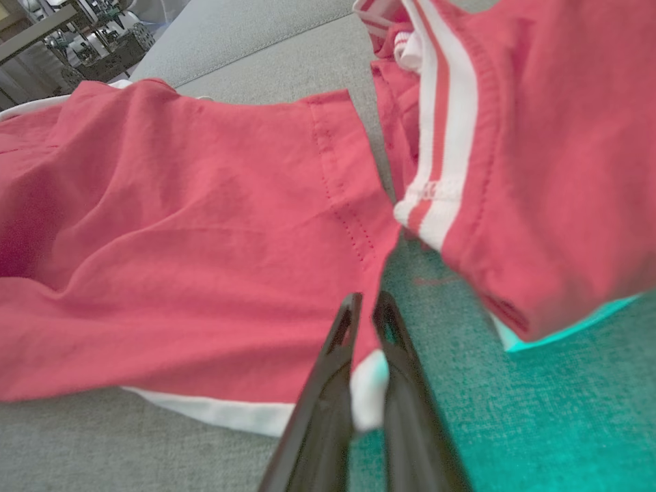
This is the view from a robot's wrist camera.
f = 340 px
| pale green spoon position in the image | no pale green spoon in view |
